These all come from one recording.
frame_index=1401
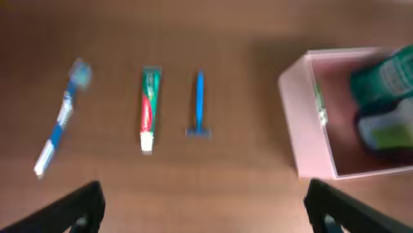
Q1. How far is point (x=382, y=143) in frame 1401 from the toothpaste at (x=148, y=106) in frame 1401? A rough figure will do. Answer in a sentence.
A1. Between point (x=382, y=143) in frame 1401 and the toothpaste at (x=148, y=106) in frame 1401, the distance is 409 millimeters.

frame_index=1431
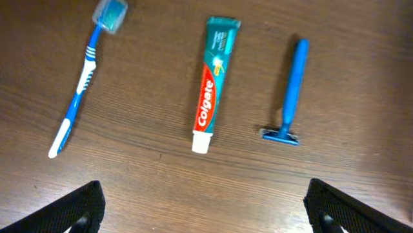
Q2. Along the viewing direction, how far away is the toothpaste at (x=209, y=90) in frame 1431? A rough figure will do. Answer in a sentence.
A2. The depth of the toothpaste at (x=209, y=90) in frame 1431 is 216 millimeters.

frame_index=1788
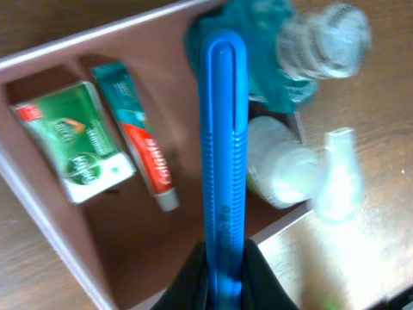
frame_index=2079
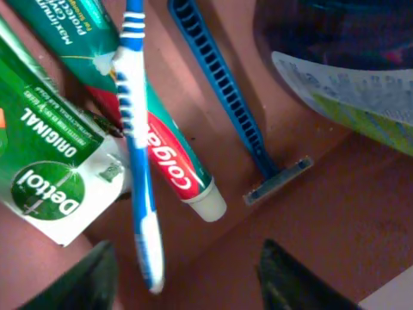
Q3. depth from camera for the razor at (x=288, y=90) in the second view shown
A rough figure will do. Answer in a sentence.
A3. From the lens, the razor at (x=288, y=90) in the second view shown is about 224 millimeters away.

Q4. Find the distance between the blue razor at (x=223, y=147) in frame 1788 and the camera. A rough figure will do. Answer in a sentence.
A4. The depth of the blue razor at (x=223, y=147) in frame 1788 is 63 millimeters.

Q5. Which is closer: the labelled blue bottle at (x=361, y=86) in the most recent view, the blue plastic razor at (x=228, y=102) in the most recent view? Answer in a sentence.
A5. The labelled blue bottle at (x=361, y=86) in the most recent view and the blue plastic razor at (x=228, y=102) in the most recent view differ in depth, and the closer of them is the labelled blue bottle.

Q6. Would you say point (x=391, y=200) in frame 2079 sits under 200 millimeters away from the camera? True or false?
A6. true

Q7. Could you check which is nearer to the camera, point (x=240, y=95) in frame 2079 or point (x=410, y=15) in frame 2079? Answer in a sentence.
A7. Of point (x=240, y=95) in frame 2079 and point (x=410, y=15) in frame 2079, nearest the camera position is point (x=410, y=15) in frame 2079.

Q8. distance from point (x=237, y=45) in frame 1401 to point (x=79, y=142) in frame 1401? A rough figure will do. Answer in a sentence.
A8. Between point (x=237, y=45) in frame 1401 and point (x=79, y=142) in frame 1401, the distance is 341 millimeters.

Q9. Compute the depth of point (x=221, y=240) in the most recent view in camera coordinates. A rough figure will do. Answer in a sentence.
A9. Along the camera's viewing axis, point (x=221, y=240) in the most recent view is 184 millimeters out.

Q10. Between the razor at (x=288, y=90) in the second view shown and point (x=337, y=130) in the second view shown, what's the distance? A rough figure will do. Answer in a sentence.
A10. A straight line from the razor at (x=288, y=90) in the second view shown to point (x=337, y=130) in the second view shown would be 80 millimeters long.

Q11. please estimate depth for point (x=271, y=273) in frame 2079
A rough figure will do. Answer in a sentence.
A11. Point (x=271, y=273) in frame 2079 sits 82 millimeters from the camera.

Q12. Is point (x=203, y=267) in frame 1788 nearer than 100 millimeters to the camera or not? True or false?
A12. true

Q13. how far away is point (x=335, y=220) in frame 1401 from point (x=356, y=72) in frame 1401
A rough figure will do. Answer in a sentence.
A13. The distance from point (x=356, y=72) in frame 1401 to point (x=335, y=220) in frame 1401 is 443 millimeters.

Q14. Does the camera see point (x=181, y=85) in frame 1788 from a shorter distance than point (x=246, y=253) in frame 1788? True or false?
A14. false

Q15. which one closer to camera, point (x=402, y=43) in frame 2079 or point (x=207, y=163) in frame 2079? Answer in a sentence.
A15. Looking at point (x=402, y=43) in frame 2079 and point (x=207, y=163) in frame 2079, the camera sits closer to point (x=402, y=43) in frame 2079.

